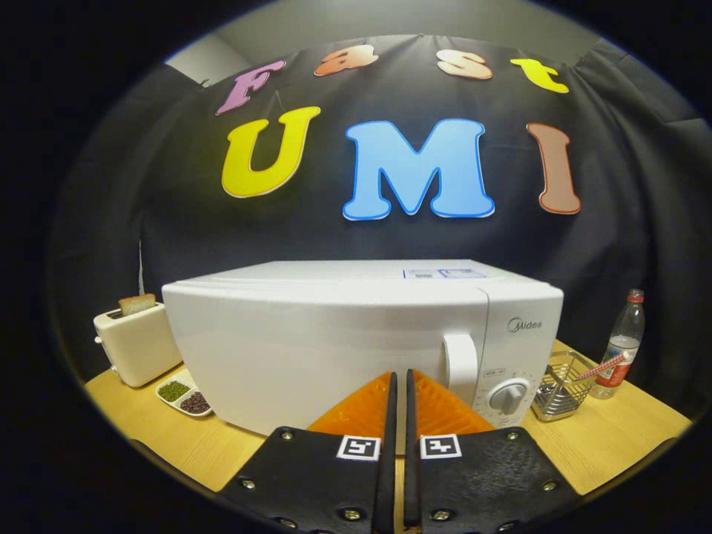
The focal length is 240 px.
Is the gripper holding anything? No, nothing visible
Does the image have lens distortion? Yes, strong fisheye distortion
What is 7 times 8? 7 times 8 is 56.
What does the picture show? A gripper with orange fingers faces a white microwave on a wooden table, with a toaster, a wire basket and a bottle nearby and colourful letters on a black cloth behind.
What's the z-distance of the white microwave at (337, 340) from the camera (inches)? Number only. 6.4
